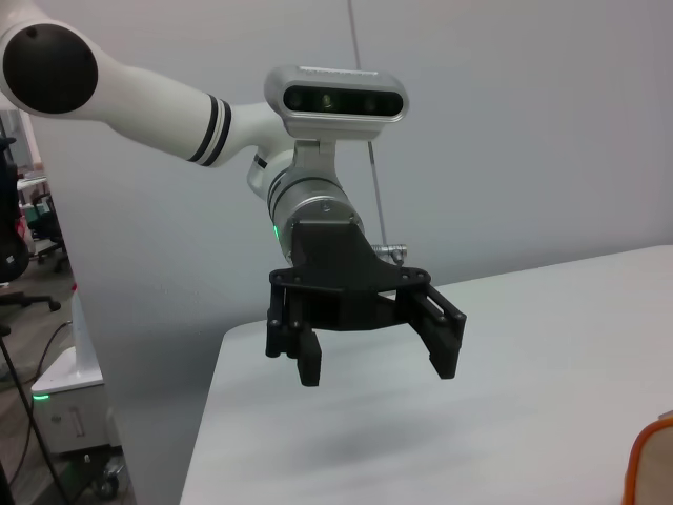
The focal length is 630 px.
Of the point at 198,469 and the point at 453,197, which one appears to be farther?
the point at 453,197

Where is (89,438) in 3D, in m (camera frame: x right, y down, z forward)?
(-0.731, 0.531, 1.853)

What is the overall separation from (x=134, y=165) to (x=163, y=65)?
133 mm

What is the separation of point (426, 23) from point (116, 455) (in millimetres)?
1555

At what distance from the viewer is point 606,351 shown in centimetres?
58.2

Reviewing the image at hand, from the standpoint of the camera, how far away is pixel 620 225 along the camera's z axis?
0.87 m

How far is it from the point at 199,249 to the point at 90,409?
118.1 cm

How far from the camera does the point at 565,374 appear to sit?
21.75 inches

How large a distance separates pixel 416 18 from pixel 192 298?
1.557 ft

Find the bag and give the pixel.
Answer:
(654, 463)

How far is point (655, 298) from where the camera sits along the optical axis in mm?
680

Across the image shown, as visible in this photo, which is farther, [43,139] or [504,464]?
[43,139]

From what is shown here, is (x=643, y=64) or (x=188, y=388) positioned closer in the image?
(x=643, y=64)

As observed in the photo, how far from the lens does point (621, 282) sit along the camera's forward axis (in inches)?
29.12

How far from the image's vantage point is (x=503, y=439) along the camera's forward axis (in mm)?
473

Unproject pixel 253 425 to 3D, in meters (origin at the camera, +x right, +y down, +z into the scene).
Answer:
(-0.078, 0.148, 0.552)

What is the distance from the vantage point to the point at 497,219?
2.865 ft

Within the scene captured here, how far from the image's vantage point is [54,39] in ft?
1.40
